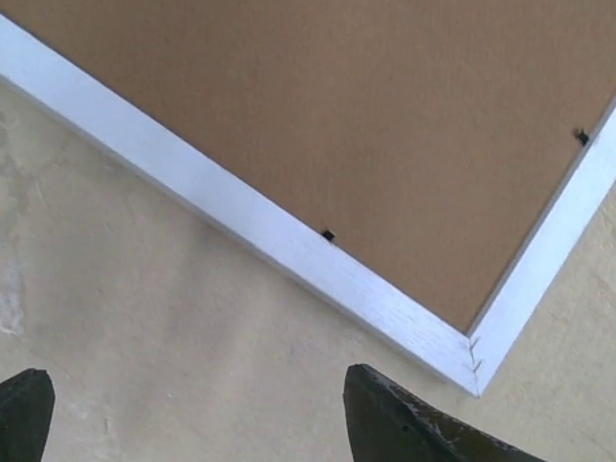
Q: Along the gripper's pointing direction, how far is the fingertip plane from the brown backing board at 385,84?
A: 130 mm in the pointing direction.
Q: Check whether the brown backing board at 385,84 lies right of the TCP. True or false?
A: True
